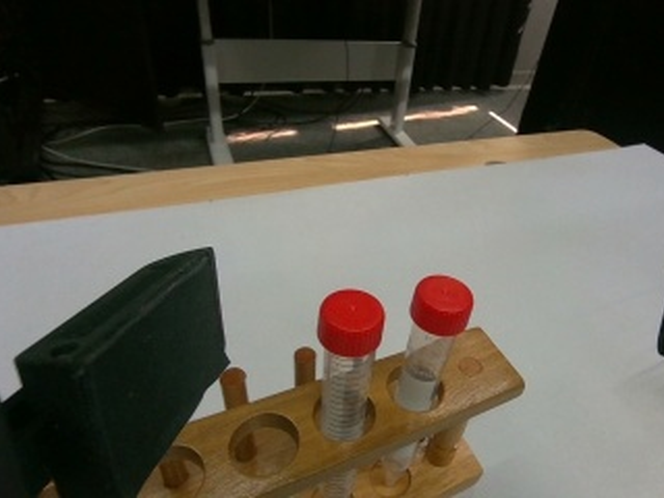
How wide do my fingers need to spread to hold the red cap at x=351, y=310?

roughly 1.9 cm

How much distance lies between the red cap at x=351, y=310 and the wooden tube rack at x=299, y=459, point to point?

roughly 5.5 cm

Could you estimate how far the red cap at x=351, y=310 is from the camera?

roughly 14.1 cm

